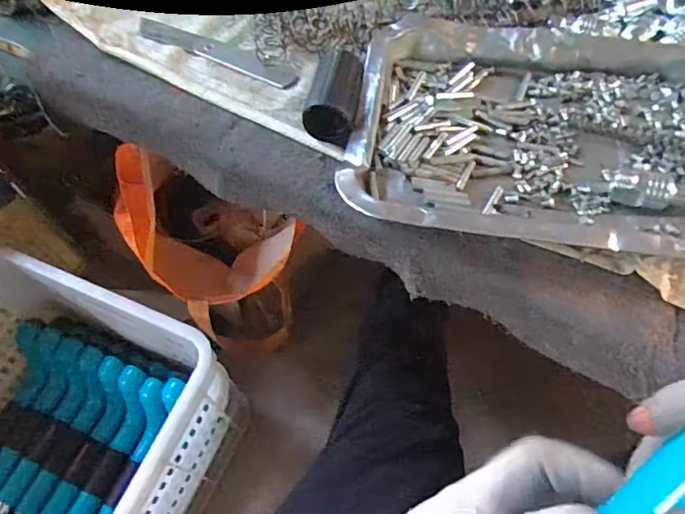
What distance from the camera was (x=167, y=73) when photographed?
0.40 m

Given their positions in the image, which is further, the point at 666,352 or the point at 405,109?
the point at 405,109

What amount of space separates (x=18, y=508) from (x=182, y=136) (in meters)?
0.60

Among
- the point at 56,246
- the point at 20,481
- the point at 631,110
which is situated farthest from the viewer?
the point at 56,246

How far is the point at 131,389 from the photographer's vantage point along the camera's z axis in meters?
0.71

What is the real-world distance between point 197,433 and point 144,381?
11.7cm

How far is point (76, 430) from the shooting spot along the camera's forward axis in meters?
0.74

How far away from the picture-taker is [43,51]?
0.42m

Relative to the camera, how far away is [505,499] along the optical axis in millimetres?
218

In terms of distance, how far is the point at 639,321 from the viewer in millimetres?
287

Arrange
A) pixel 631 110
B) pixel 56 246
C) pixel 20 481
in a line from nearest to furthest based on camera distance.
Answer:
1. pixel 631 110
2. pixel 20 481
3. pixel 56 246

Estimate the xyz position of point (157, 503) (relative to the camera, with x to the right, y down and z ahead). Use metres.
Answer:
(-0.224, 0.298, 0.621)

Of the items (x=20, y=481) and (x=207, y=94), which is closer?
(x=207, y=94)

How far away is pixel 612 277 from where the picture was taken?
0.977 ft

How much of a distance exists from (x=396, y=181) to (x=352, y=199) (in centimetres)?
4.9

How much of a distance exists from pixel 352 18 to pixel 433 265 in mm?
216

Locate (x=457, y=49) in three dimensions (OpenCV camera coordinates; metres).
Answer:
(0.086, -0.156, 0.383)

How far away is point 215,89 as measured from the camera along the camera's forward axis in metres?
0.39

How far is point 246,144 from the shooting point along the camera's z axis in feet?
1.20

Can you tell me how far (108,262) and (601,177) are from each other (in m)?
0.84

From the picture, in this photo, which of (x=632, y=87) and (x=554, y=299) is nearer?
(x=554, y=299)

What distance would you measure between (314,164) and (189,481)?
53.2 cm

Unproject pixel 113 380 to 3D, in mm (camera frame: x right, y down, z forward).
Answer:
(-322, 173, 722)
